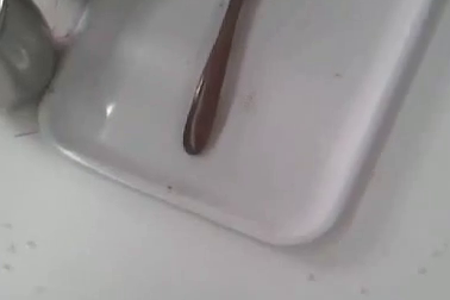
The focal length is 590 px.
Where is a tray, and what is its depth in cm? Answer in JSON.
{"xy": [295, 208], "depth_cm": 34.6}
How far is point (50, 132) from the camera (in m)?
0.382
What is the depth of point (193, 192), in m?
0.358
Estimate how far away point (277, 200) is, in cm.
34.8
